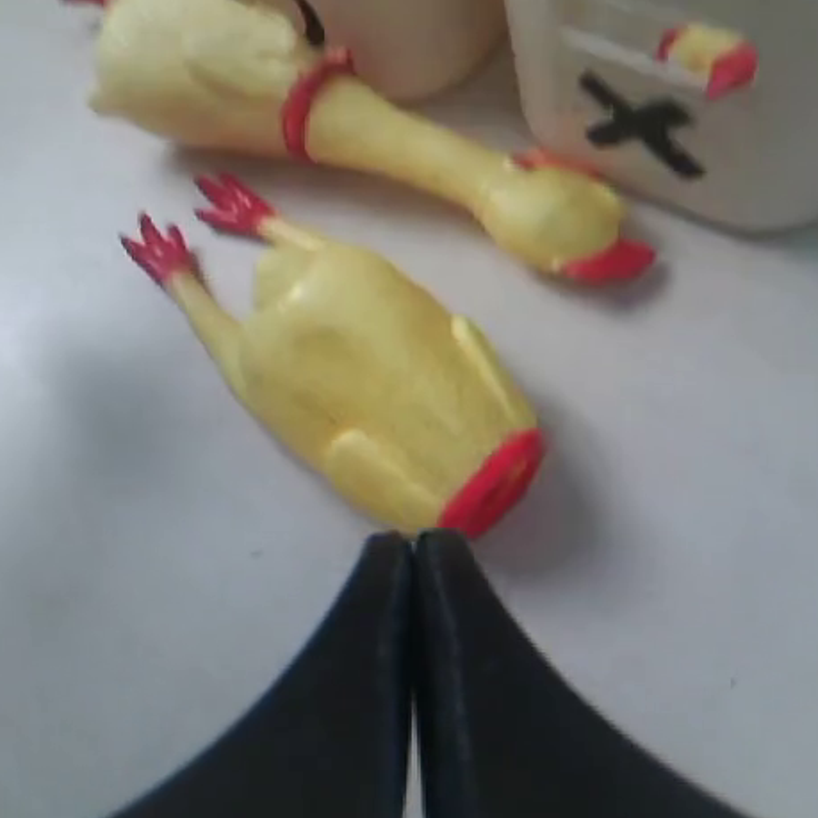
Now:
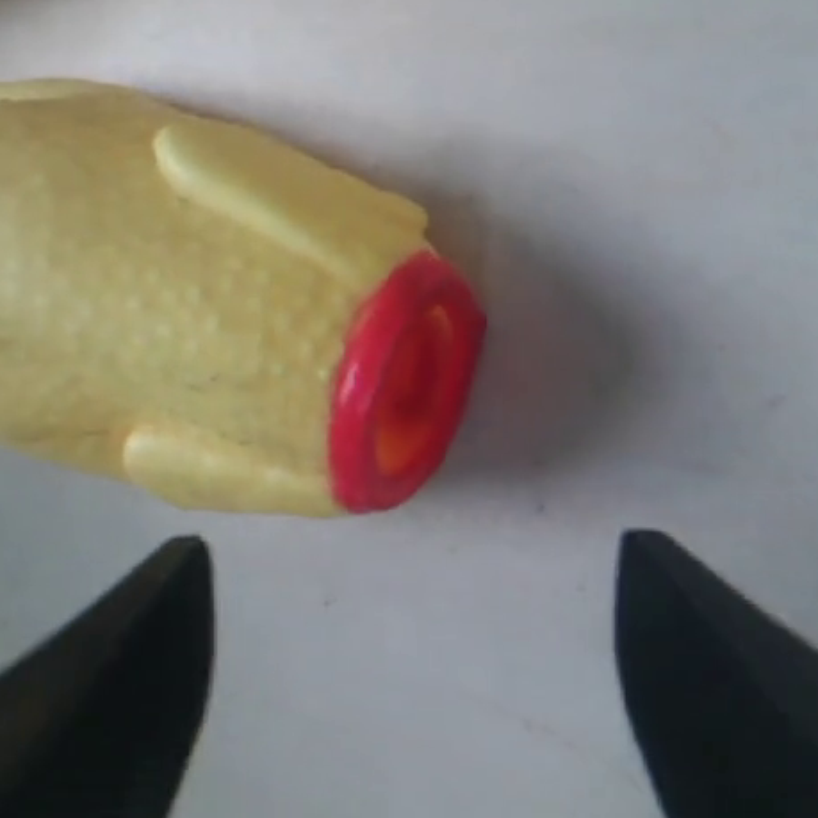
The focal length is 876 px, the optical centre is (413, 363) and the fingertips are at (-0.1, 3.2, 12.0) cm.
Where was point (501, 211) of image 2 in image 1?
[562, 443]
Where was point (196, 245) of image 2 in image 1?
[460, 368]
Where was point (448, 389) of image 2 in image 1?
[498, 506]
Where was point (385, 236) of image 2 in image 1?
[527, 414]
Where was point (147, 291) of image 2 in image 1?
[434, 373]
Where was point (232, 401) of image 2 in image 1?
[437, 439]
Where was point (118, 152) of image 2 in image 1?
[438, 314]
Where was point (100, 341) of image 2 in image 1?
[398, 379]
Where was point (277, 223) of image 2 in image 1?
[494, 380]
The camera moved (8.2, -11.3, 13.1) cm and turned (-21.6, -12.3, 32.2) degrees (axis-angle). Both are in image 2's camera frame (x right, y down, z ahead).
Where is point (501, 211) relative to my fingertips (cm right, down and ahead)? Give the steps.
Same point in image 1: (562, 443)
Lens distortion: small
Without the rotation = (562, 443) rotated by (21.6, 12.3, -32.2) degrees = (697, -46)
Disparity in y = -46 - 211 = -257 px
Pixels from centre = -46 - 363 = -409 px
Depth = (focal length × move down - pixels from centre × move ahead) / disparity = (876 × (-11.3) - (-409) × 13.1) / (-257) = (-9898.8 - (-5357.9)) / (-257) = -4540.9 / (-257) = 17.7 cm
Right of the camera = (x - centre x) × depth / focal length = (501 - 413) × 17.7 / 876 = 1.8 cm
Down from the camera = (y - centre y) × depth / focal length = (211 - 363) × 17.7 / 876 = -3.1 cm
Offset = (right, down, depth) - fingertips = (1.8, -3.1, 17.7) - (-0.1, 3.2, 12.0) = (1.9, -6.3, 5.7) cm
Between the fingers? no
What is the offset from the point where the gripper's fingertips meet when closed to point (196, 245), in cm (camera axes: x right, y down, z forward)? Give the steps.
Same point in image 1: (460, 368)
Lens distortion: small
Without the rotation = (460, 368) rotated by (21.6, 12.3, -32.2) degrees = (553, -53)
Disparity in x = 553 - 196 = 357 px
Pixels from centre = 553 - 413 = 140 px
Depth = (focal length × move right - pixels from centre × move ahead) / disparity = (876 × 8.2 - 140 × 13.1) / 357 = (7183.2 - 1834) / 357 = 5349.2 / 357 = 15.0 cm
Right of the camera = (x - centre x) × depth / focal length = (196 - 413) × 15.0 / 876 = -3.7 cm
Down from the camera = (y - centre y) × depth / focal length = (245 - 363) × 15.0 / 876 = -2.0 cm
Offset = (right, down, depth) - fingertips = (-3.7, -2.0, 15.0) - (-0.1, 3.2, 12.0) = (-3.6, -5.2, 3.0) cm
Between the fingers? no
